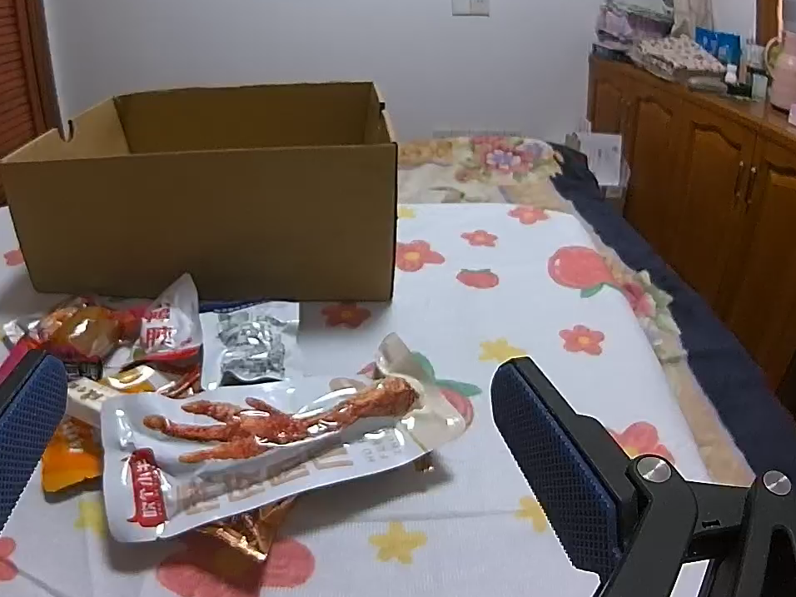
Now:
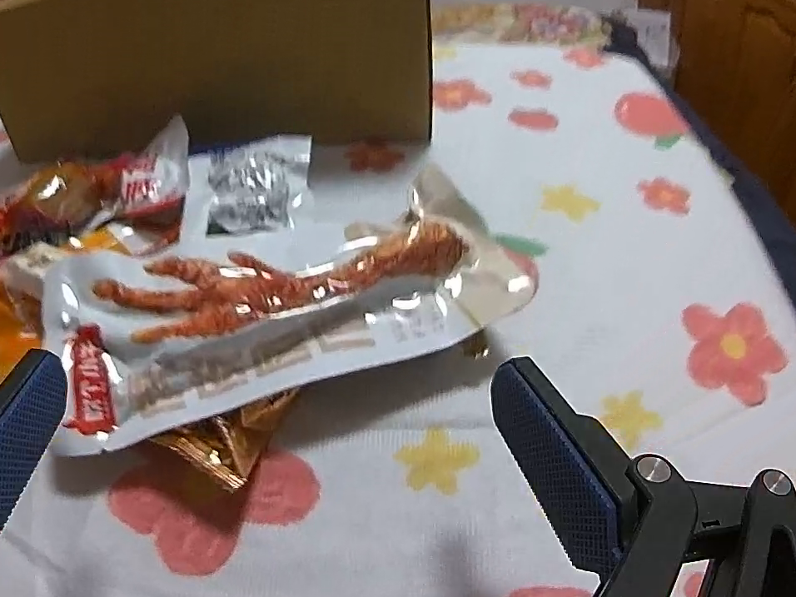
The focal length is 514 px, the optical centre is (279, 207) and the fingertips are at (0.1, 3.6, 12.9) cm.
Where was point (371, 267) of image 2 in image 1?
[350, 411]
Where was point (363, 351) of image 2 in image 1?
[345, 469]
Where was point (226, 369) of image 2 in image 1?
[248, 481]
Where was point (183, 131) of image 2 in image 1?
[192, 288]
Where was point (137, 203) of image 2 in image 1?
[157, 347]
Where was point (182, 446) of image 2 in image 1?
[221, 534]
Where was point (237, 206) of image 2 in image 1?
[246, 360]
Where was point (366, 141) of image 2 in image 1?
[340, 301]
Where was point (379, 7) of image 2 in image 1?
[356, 199]
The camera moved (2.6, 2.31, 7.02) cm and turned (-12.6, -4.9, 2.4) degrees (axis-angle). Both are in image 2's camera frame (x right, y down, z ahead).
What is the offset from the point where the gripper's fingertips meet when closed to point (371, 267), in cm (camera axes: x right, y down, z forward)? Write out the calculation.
Same point in image 1: (350, 411)
Lens distortion: too large to triangulate
Estimated depth ≈ 16.9 cm
Right of the camera = (x - centre x) × depth / focal length = (371 - 279) × 16.9 / 514 = 3.0 cm
Down from the camera = (y - centre y) × depth / focal length = (267 - 207) × 16.9 / 514 = 2.0 cm
From the fingertips = (right, down, depth) - fingertips = (3.0, 2.0, 16.9) - (0.1, 3.6, 12.9) = (2.9, -1.6, 4.0) cm
Between the fingers? no
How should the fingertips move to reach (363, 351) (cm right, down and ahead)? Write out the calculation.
Same point in image 1: (345, 469)
Lens distortion: too large to triangulate
Estimated depth ≈ 15.6 cm
Right of the camera ≈ 2.7 cm
Down from the camera ≈ 4.6 cm
From the fingertips = (right, down, depth) - fingertips = (2.7, 4.6, 15.6) - (0.1, 3.6, 12.9) = (2.6, 1.0, 2.7) cm
Between the fingers? no
